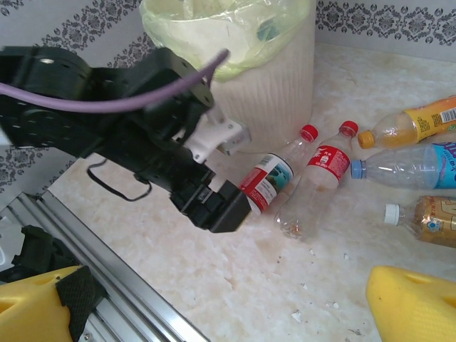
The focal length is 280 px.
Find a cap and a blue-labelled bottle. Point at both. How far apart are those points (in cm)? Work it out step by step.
Cap: at (392, 209), depth ≈ 40.1 cm
Blue-labelled bottle: at (420, 167), depth ≈ 41.2 cm
Offset across the image ≈ 7.9 cm
Depth offset = 41.2 - 40.1 = 1.1 cm
Straight-line distance = √(offset across the image² + depth offset²) = √(7.9² + 1.1²) = 8.0 cm
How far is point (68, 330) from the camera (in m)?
0.081
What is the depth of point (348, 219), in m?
0.457
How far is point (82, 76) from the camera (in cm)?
23.1
